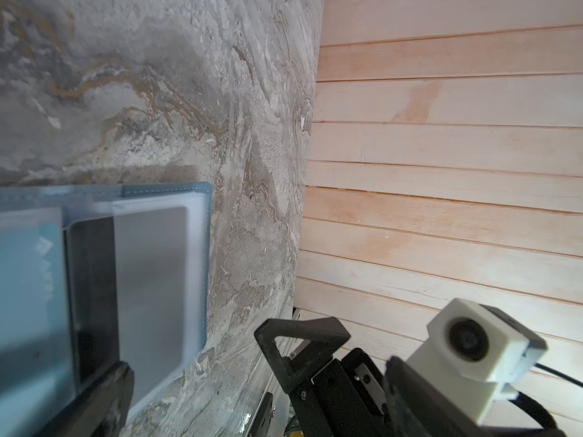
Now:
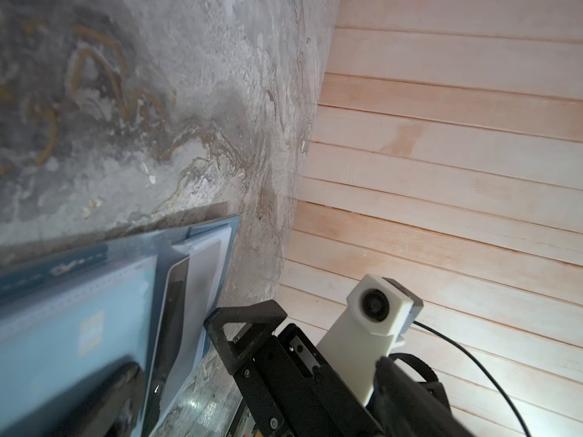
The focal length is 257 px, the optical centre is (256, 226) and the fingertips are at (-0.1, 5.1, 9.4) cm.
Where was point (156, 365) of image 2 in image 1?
[87, 342]
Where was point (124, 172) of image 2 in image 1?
out of view
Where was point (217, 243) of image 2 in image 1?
[175, 210]
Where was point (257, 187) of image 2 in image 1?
[239, 160]
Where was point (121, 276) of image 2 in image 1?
out of view
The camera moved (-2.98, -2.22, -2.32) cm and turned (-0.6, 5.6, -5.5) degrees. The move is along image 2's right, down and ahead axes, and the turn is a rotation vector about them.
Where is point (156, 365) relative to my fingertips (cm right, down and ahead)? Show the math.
Same point in image 1: (87, 342)
Lens distortion: small
Without the rotation = (87, 342) rotated by (0.6, -5.6, 5.5) degrees = (38, 328)
Shift in x = 38 - 156 = -118 px
Pixels from centre = 38 - 256 = -218 px
Depth = (focal length · move right - pixels from centre · move ahead) / shift = (257 · (-2.98) - (-218) · (-2.32)) / (-118) = (-765.86 - 505.76) / (-118) = -1271.62 / (-118) = 10.8 cm
Right of the camera ≈ -4.2 cm
Down from the camera ≈ 5.5 cm
From the fingertips = (right, down, depth) - fingertips = (-4.2, 5.5, 10.8) - (-0.1, 5.1, 9.4) = (-4.1, 0.4, 1.4) cm
Would the fingertips close on that exact spot? maybe
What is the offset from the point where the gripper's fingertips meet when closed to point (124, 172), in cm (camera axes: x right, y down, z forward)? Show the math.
Same point in image 1: out of view, so can't triangulate
Depth by eye ≈ 8.6 cm
Right of the camera = (x - centre x) · depth / focal length = (124 - 256) · 8.6 / 257 = -4.4 cm
Down from the camera = (y - centre y) · depth / focal length = (172 - 226) · 8.6 / 257 = -1.8 cm
From the fingertips = (right, down, depth) - fingertips = (-4.4, -1.8, 8.6) - (-0.1, 5.1, 9.4) = (-4.3, -6.9, -0.8) cm
Would the fingertips close on that exact spot? no
